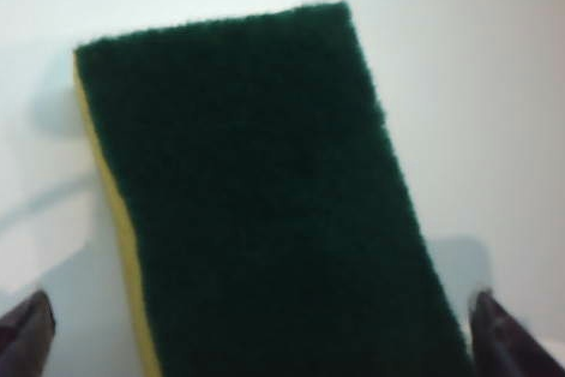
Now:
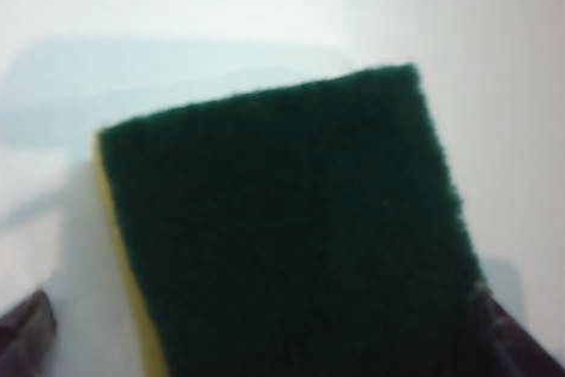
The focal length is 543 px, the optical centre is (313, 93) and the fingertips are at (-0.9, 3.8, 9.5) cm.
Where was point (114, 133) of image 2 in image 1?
[87, 51]
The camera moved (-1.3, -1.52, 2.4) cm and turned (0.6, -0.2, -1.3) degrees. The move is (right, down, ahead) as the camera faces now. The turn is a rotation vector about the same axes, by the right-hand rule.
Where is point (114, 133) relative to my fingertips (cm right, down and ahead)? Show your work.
Match in image 1: (87, 51)
Lens distortion: small
Without the rotation = (87, 51) rotated by (-0.6, 0.2, 1.3) degrees = (90, 52)
Parallax in y = 52 - 133 = -81 px
Pixels from centre = 52 - 93 = -41 px
Depth = (focal length * move down - pixels from centre * move ahead) / parallax = (543 * (-1.52) - (-41) * 2.4) / (-81) = (-825.36 - (-98.4)) / (-81) = -726.96 / (-81) = 9.0 cm
Right of the camera = (x - centre x) * depth / focal length = (114 - 313) * 9.0 / 543 = -3.3 cm
Down from the camera = (y - centre y) * depth / focal length = (133 - 93) * 9.0 / 543 = 0.7 cm
Offset = (right, down, depth) - fingertips = (-3.3, 0.7, 9.0) - (-0.9, 3.8, 9.5) = (-2.4, -3.1, -0.5) cm
Between the fingers? no
